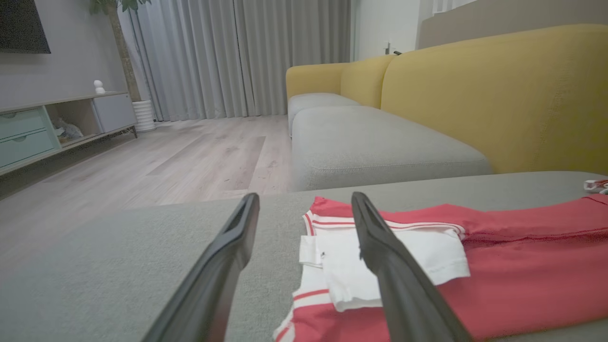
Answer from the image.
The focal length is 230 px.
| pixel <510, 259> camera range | 0.21 m |
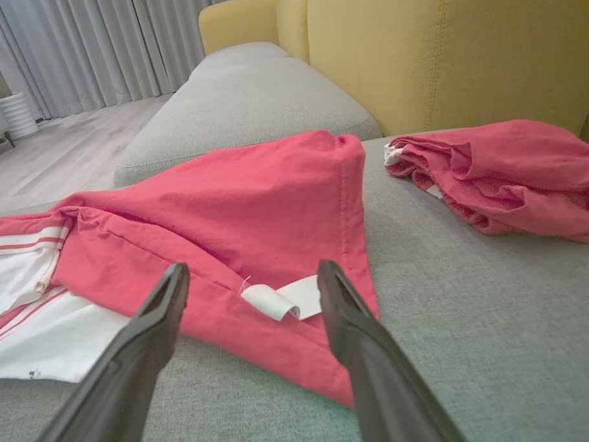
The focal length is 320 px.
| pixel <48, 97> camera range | 3.19 m |
